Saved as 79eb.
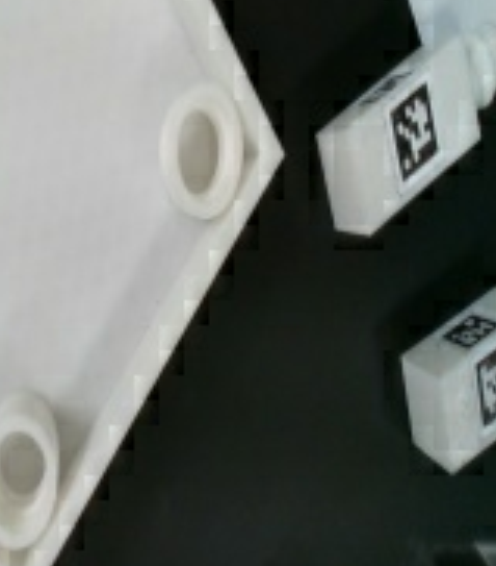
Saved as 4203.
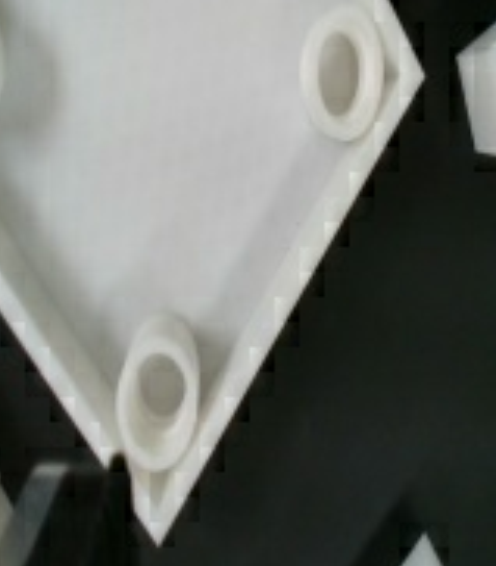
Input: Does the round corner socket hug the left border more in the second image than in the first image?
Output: No.
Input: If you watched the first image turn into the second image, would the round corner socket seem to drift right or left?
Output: Right.
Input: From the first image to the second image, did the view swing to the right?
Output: No.
